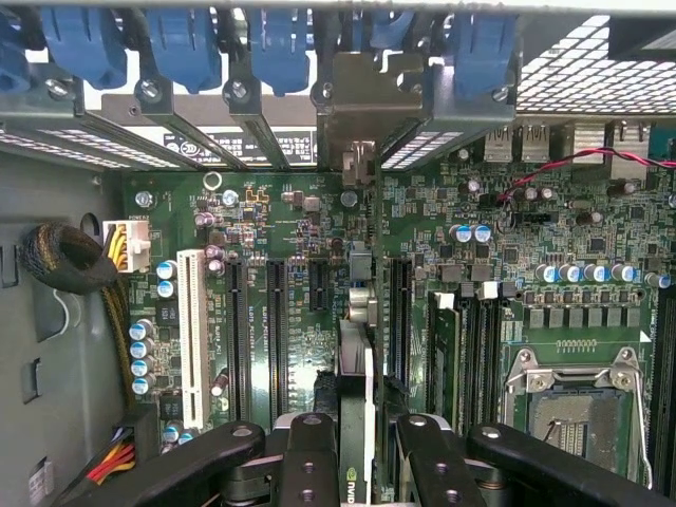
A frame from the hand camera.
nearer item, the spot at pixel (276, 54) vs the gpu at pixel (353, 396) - The spot at pixel (276, 54).
